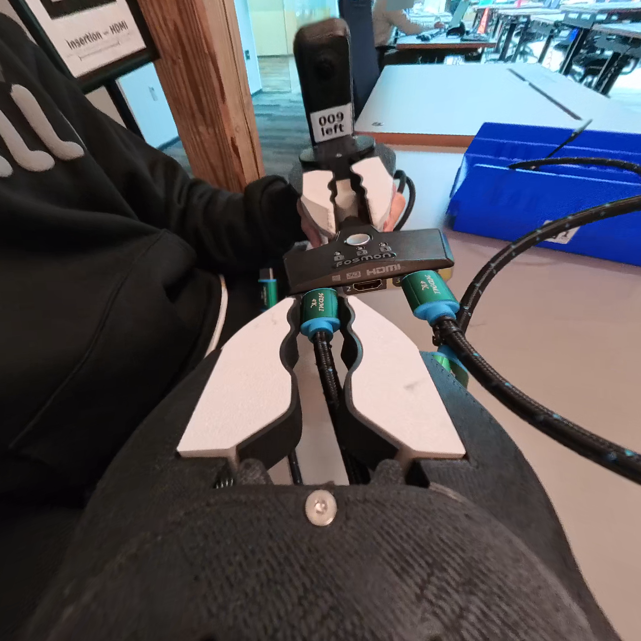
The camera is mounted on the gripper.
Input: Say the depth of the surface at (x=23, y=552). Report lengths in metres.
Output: 0.214 metres from the camera.
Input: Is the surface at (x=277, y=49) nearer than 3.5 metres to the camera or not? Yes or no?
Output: No
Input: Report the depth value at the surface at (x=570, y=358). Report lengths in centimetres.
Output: Maybe 28.2 centimetres.
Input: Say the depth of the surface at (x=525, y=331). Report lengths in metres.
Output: It's 0.306 metres away.
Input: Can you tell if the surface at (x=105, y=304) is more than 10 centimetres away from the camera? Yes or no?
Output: Yes
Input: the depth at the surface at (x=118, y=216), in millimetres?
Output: Roughly 275 millimetres.
